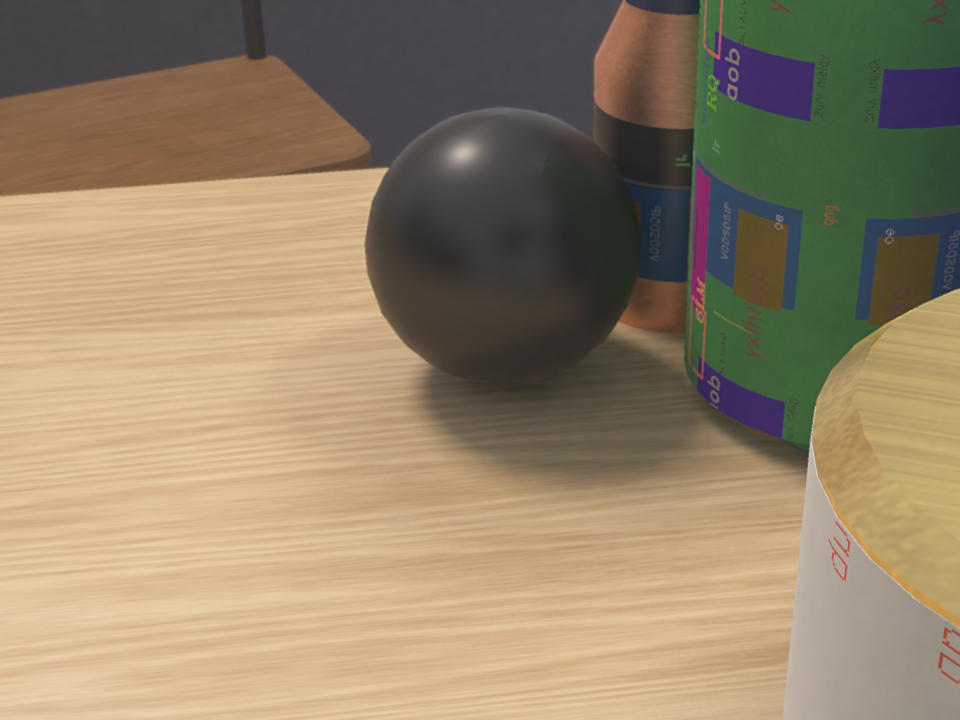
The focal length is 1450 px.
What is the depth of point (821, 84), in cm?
28.1
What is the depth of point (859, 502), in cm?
13.6
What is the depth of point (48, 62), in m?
3.47
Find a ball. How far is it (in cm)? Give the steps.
Location: (503, 246)
Edge pixels: (479, 382), (527, 110)
Span in the image = √((527 - 479)² + (382 - 110)²) = 276 px
Real span ≈ 6.4 cm
Distance from the camera = focal length · real span / span in the image = 1450 · 6.4 / 276 = 33.6 cm
